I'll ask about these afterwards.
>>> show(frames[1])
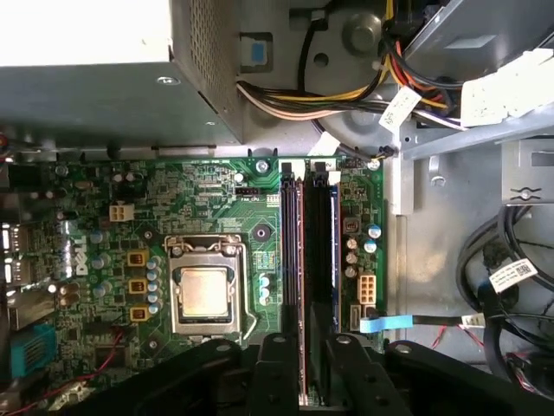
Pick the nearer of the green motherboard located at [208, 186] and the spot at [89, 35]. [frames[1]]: spot at [89, 35]
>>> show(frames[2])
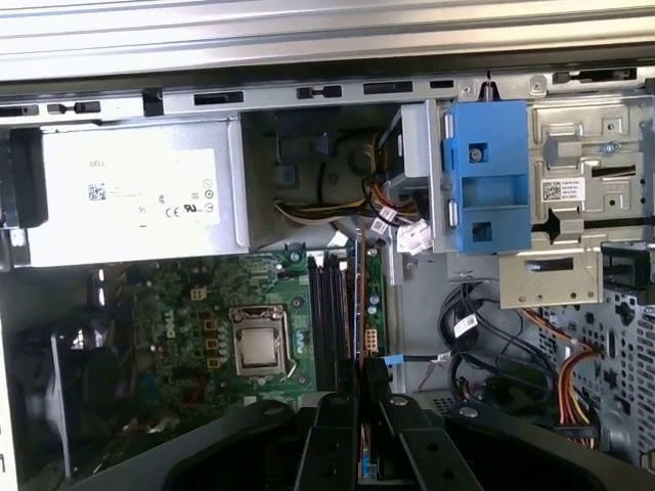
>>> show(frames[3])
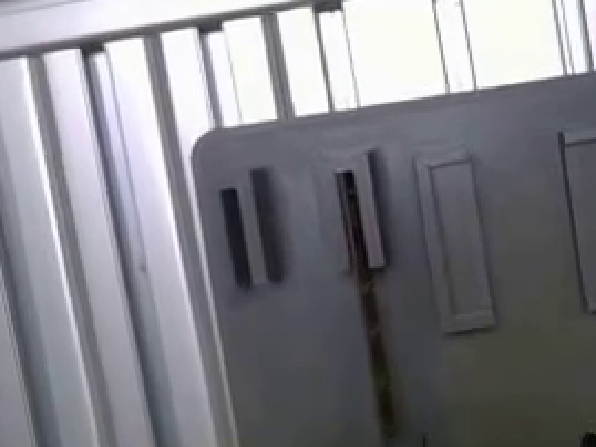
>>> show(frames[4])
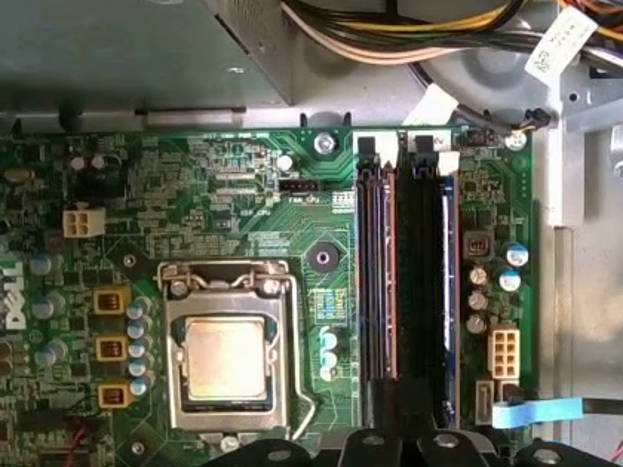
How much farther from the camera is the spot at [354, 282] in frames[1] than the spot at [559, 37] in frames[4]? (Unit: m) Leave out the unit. 0.032
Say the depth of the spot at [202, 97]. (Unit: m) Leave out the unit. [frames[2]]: 0.221
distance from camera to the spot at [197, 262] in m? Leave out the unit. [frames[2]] 0.377
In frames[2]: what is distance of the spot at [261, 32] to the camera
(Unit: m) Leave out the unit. 0.210
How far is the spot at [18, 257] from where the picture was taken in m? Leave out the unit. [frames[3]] 0.313
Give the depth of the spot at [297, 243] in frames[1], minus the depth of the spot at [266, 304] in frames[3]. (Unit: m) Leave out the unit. -0.077
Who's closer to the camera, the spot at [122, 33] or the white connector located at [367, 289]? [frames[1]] spot at [122, 33]
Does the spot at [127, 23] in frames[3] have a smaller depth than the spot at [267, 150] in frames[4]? no
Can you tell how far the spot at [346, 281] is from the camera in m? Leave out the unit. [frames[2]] 0.372
